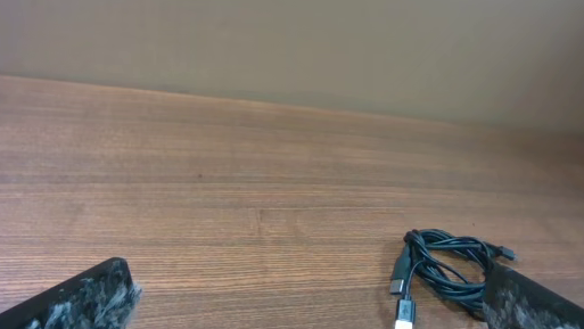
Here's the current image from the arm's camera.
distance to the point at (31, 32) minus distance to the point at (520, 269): 0.14 m.
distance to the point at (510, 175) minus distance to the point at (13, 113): 0.11 m.
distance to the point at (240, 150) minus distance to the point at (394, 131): -0.14 m.
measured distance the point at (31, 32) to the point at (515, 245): 0.68 m.
